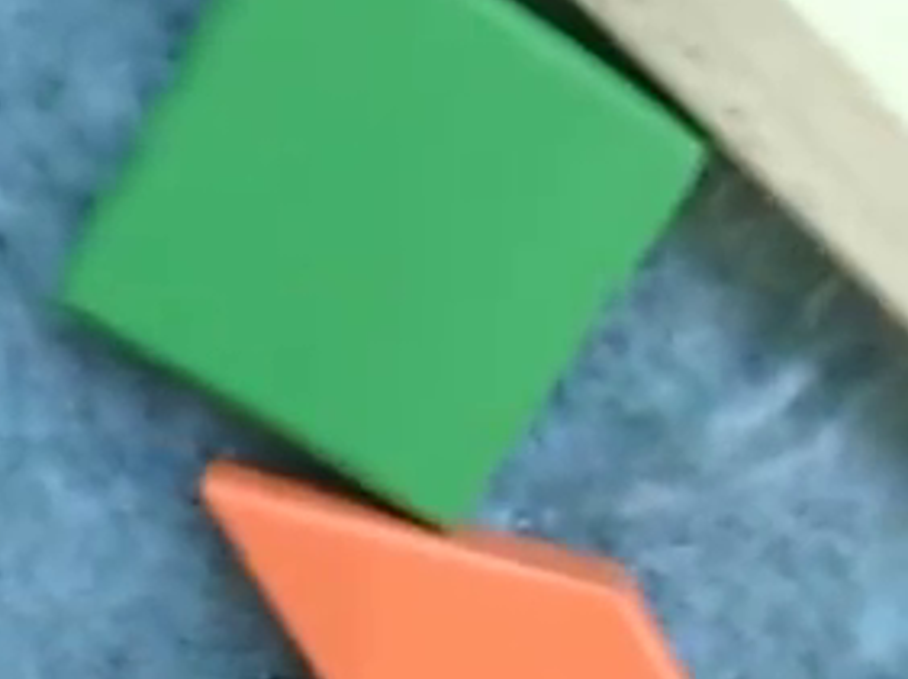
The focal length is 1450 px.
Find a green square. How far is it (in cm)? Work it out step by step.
Position in the image: (384, 197)
Edges: (252, 413), (506, 1)
Apparent span = √((506 - 252)² + (413 - 1)²) = 484 px
Actual span ≈ 3.4 cm
Depth = focal length × actual span / apparent span = 1450 × 3.4 / 484 = 10.2 cm
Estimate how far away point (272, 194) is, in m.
0.103
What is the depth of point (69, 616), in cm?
12.3
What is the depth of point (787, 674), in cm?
12.0
